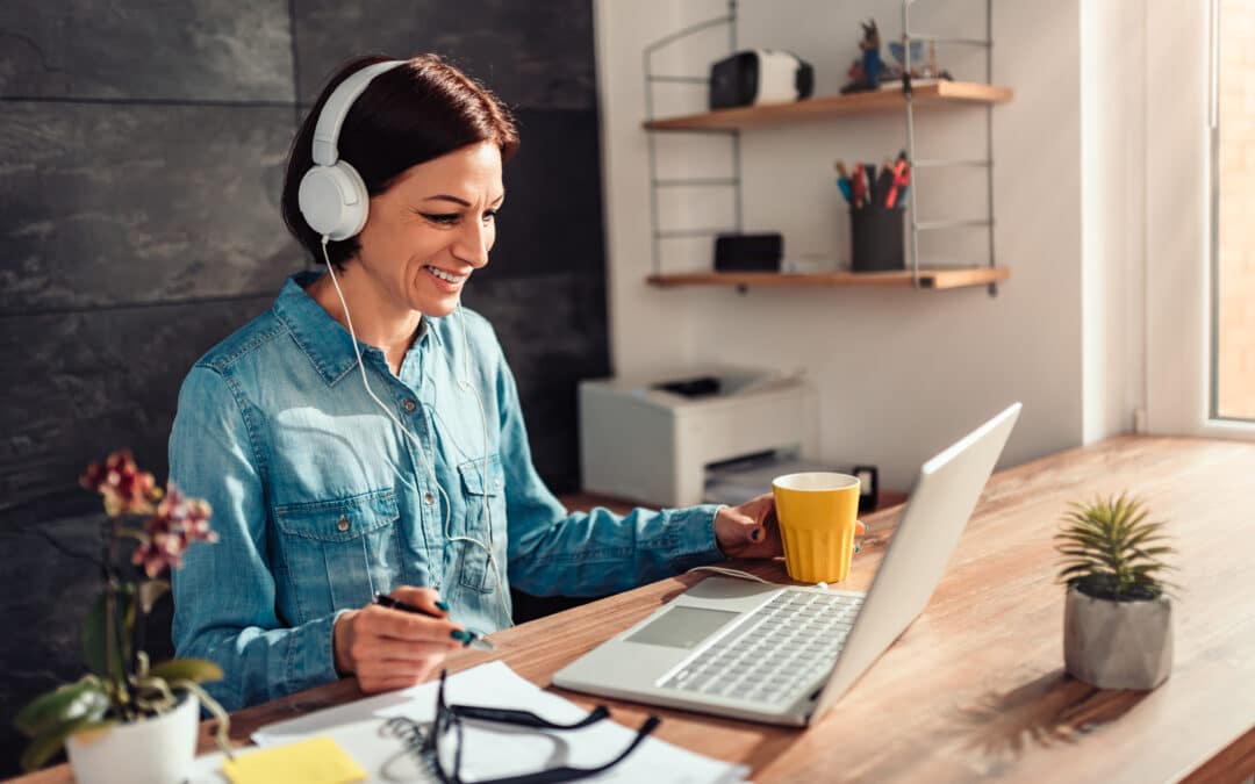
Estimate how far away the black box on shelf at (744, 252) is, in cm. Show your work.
Opposite edges: (712, 252), (783, 252)
Real size ~ 14.1 cm
Size in the image = 783 - 712 = 71 px
Focal length ~ 1180 px
Distance from the camera = focal length * real size / size in the image = 1180 * 14.1 / 71 = 234.3 cm
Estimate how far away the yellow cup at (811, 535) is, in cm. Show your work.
Opposite edges: (816, 472), (816, 584)
Real size ~ 11.6 cm
Size in the image = 584 - 472 = 112 px
Distance from the camera = focal length * real size / size in the image = 1180 * 11.6 / 112 = 122.2 cm
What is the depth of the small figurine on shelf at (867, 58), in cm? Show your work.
Opposite edges: (873, 20), (852, 93)
Real size ~ 13.5 cm
Size in the image = sqrt((873 - 852)**2 + (93 - 20)**2) = 76 px
Distance from the camera = focal length * real size / size in the image = 1180 * 13.5 / 76 = 209.6 cm
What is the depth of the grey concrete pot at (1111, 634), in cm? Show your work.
Opposite edges: (1063, 640), (1173, 640)
Real size ~ 8.7 cm
Size in the image = 1173 - 1063 = 110 px
Distance from the camera = focal length * real size / size in the image = 1180 * 8.7 / 110 = 93.3 cm
